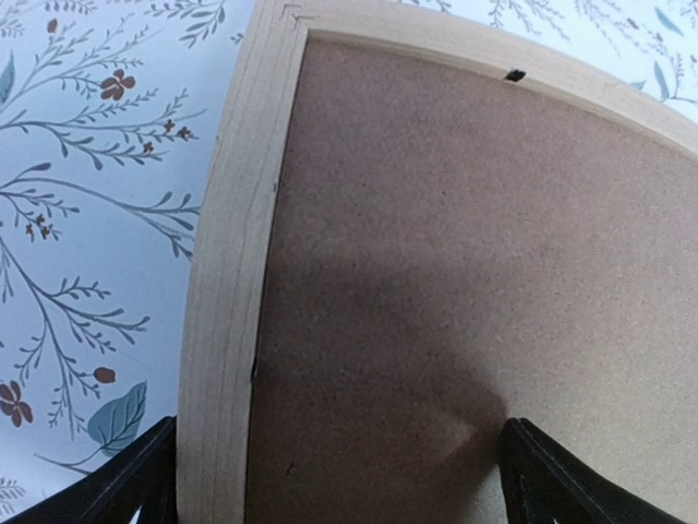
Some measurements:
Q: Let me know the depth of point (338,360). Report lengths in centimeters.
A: 9cm
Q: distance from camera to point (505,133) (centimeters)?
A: 10cm
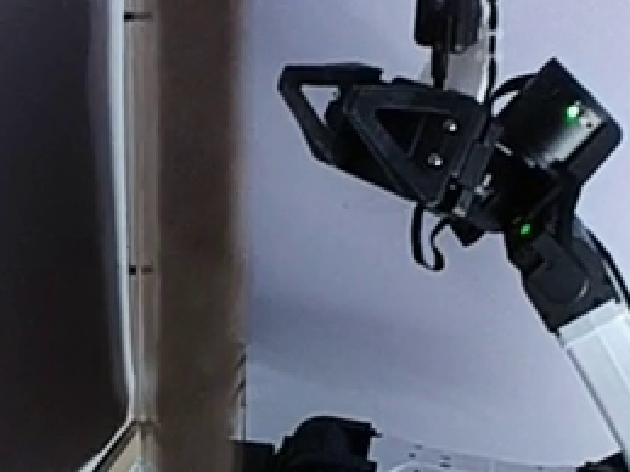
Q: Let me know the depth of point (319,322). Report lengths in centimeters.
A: 86cm
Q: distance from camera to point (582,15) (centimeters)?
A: 78cm
